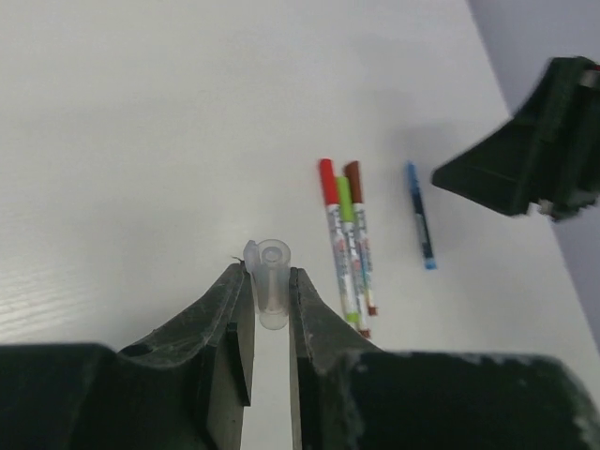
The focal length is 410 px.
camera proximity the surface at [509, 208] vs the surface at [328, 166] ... The surface at [509, 208].
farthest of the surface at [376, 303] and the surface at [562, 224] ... The surface at [562, 224].
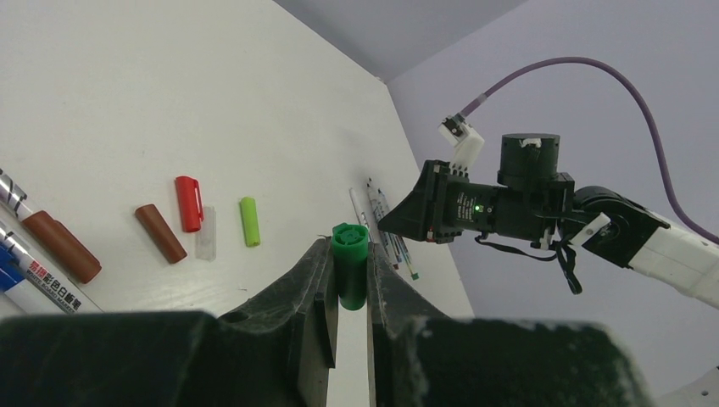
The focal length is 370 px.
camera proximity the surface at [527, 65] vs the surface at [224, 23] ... The surface at [224, 23].
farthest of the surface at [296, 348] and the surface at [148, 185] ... The surface at [148, 185].
